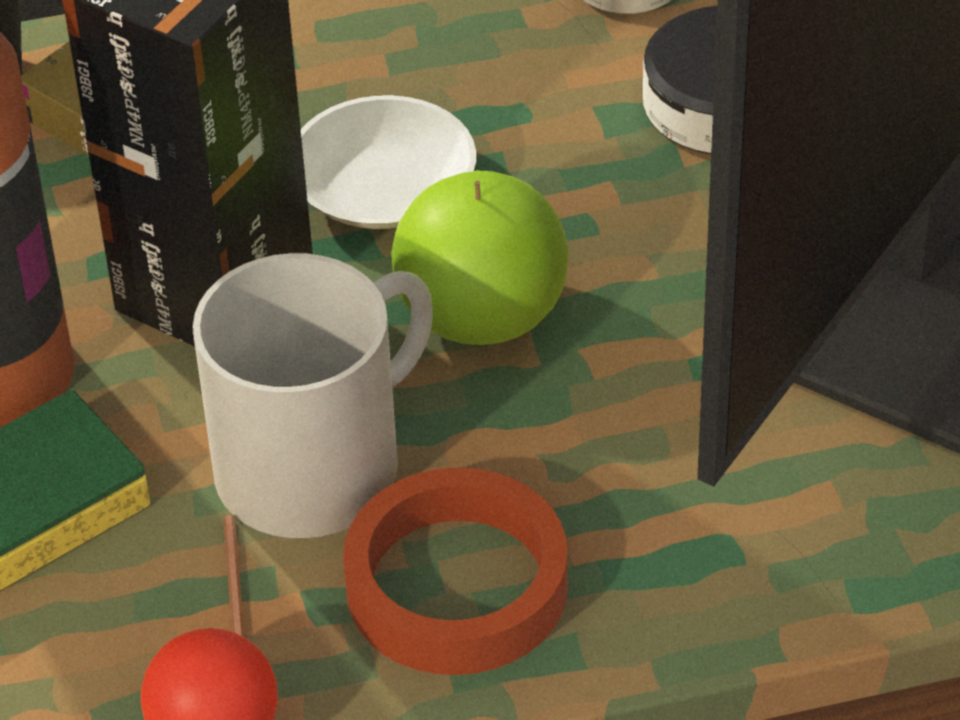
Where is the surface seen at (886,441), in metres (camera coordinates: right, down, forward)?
(0.187, 0.038, 1.326)

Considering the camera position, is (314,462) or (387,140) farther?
(387,140)

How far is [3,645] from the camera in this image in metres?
1.258

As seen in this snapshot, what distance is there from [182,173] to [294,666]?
8.95 inches

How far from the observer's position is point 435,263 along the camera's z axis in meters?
1.326

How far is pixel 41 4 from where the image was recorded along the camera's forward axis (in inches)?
78.14

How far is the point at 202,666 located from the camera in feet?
3.859

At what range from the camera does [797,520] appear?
4.248ft

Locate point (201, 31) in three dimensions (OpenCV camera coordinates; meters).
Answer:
(-0.119, -0.141, 1.233)

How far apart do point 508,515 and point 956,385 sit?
8.74 inches

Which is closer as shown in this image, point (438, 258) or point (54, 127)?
point (438, 258)

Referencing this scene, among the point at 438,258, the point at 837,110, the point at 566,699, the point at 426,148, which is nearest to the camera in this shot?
the point at 837,110

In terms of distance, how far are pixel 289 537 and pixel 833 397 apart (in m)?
0.262

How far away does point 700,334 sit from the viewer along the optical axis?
1.377 meters

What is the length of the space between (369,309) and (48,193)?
253mm

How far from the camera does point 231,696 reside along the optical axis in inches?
46.23

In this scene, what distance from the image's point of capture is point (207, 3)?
1246mm
